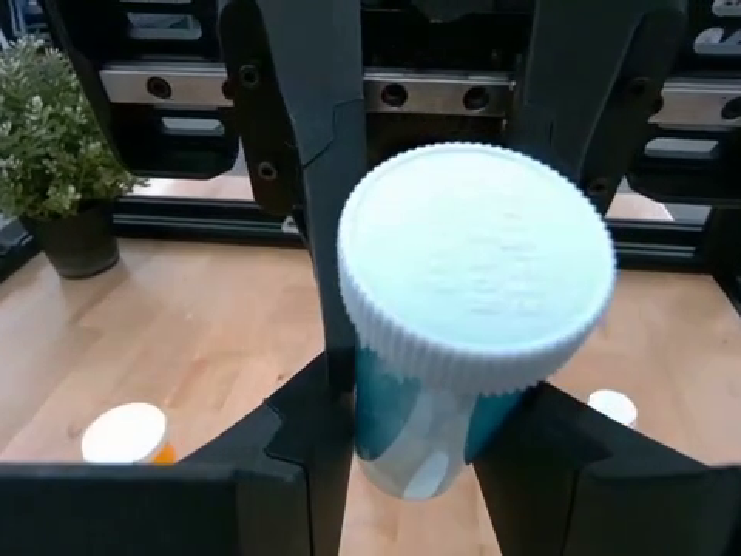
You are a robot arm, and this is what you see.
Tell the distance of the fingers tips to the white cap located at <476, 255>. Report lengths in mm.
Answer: roughly 66 mm
